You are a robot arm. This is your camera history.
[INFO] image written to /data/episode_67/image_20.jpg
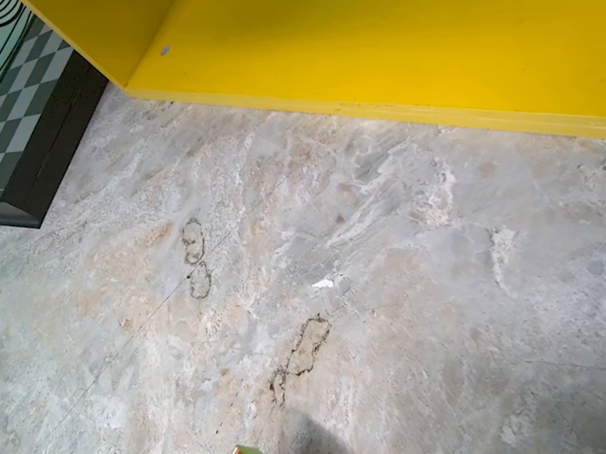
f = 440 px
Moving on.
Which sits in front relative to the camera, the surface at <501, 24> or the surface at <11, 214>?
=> The surface at <501, 24>.
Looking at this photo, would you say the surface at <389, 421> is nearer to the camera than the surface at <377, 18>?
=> Yes.
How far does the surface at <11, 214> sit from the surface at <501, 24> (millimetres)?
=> Approx. 402 millimeters.
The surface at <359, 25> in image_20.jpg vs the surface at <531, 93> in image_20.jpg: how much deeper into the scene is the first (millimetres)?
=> Approx. 74 millimeters.
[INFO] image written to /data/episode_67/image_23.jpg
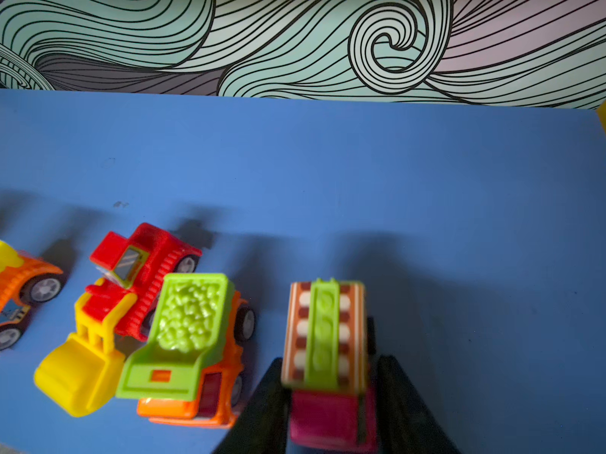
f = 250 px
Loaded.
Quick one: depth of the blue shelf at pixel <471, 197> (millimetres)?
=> Approx. 121 millimeters.
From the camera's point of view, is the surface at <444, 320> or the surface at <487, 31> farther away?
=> The surface at <487, 31>.
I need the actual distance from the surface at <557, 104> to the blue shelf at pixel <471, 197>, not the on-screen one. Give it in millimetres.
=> Approx. 318 millimeters.
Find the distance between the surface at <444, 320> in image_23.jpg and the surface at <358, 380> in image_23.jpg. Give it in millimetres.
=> Approx. 53 millimeters.
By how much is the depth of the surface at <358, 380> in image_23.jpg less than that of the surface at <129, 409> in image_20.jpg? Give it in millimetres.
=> 166 millimeters.
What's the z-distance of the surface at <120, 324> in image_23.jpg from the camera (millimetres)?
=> Approx. 115 millimeters.
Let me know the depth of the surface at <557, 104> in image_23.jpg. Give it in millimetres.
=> Approx. 288 millimeters.
